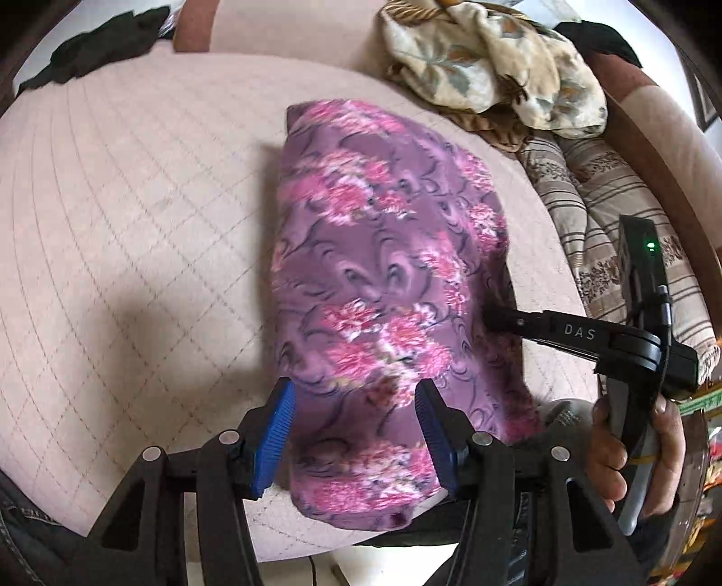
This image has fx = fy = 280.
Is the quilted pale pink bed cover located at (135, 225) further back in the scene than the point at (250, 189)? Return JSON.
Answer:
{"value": false}
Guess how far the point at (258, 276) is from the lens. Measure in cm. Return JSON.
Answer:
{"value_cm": 18.4}
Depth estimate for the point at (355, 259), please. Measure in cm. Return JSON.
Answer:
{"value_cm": 14.3}
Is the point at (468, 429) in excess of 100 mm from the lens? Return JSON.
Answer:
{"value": false}
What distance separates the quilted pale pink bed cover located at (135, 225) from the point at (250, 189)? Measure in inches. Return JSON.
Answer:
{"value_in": 4.0}
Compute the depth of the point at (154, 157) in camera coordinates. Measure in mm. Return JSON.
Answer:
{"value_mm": 182}
